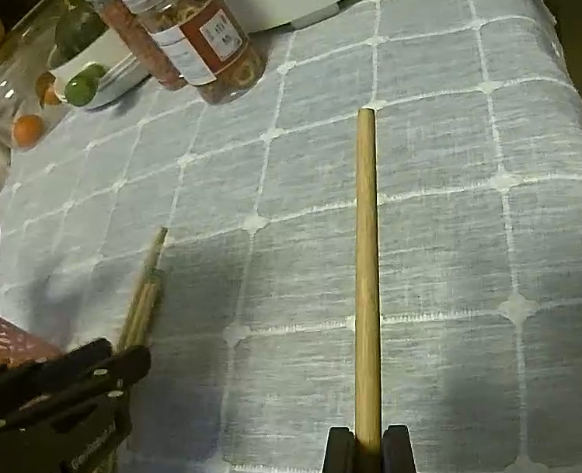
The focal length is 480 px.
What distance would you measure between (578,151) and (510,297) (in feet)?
0.292

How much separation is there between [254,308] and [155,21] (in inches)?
8.50

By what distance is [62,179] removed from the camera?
1.468ft

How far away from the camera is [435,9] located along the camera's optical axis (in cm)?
31.7

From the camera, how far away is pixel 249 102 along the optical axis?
1.160ft

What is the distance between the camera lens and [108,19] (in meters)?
0.360

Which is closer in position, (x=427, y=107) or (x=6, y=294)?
(x=427, y=107)

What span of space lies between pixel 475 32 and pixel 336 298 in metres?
0.204

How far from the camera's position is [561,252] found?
0.187m

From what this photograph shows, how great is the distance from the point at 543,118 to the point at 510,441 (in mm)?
168

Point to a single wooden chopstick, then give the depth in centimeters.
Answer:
[366, 271], 13.9 centimeters

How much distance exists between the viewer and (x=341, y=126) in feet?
0.961

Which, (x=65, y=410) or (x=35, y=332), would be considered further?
(x=35, y=332)

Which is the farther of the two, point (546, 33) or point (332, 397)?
point (546, 33)

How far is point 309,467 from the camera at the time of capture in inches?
7.54

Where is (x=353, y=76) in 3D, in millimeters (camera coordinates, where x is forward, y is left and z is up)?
(314, -39, 111)

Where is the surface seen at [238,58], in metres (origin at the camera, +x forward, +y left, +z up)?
(0.346, 0.043, 0.136)

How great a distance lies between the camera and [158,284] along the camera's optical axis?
0.961 feet
